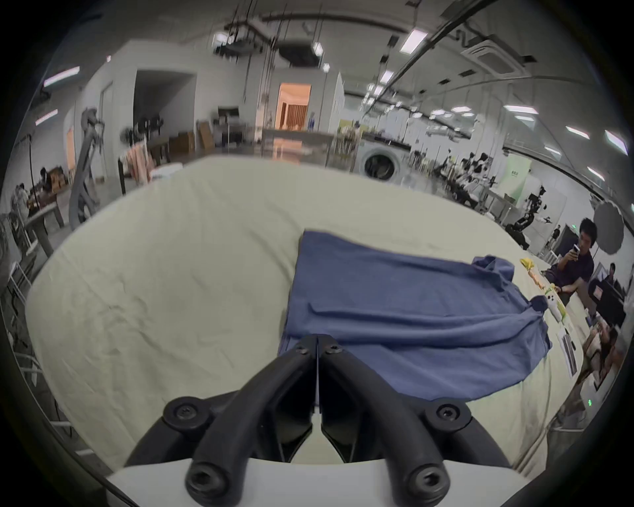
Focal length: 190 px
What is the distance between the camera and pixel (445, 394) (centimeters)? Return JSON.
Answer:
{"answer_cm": 12.0}
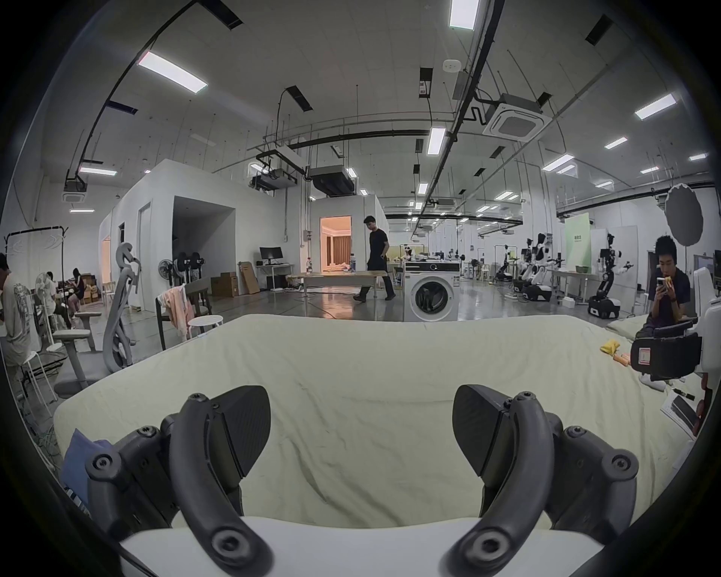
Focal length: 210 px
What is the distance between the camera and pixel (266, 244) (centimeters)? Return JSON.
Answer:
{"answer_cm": 609.2}
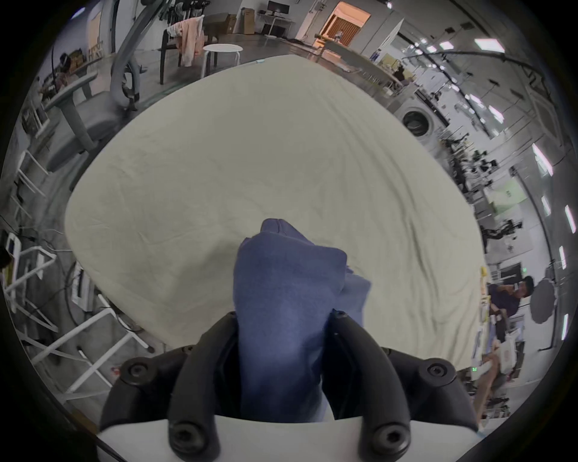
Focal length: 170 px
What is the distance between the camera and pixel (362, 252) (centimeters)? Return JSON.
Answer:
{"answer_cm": 26.2}
